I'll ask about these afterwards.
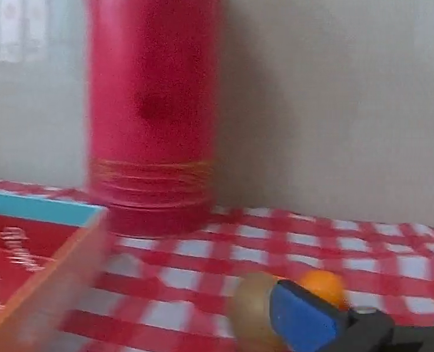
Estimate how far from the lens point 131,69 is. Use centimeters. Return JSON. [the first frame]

{"value_cm": 40.4}

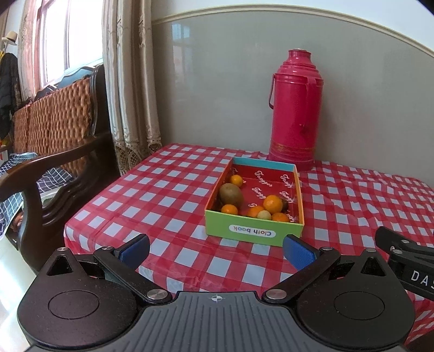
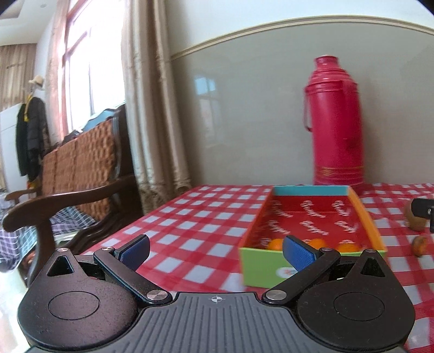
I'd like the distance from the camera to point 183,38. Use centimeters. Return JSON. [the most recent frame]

{"value_cm": 67.0}

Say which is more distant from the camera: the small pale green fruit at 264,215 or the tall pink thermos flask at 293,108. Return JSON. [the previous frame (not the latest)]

{"value": "tall pink thermos flask"}

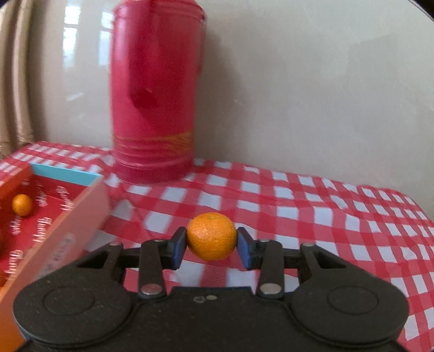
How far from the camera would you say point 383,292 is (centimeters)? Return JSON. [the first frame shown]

{"value_cm": 36.6}

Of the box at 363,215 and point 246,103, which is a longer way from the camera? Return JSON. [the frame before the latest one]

{"value": "point 246,103"}

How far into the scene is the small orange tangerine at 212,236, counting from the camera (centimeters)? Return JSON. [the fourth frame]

{"value_cm": 12.0}

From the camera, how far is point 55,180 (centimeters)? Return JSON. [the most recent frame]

{"value_cm": 23.5}

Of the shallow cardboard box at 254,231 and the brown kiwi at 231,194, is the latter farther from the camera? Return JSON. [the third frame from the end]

{"value": true}

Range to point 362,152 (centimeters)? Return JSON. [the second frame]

{"value_cm": 60.0}

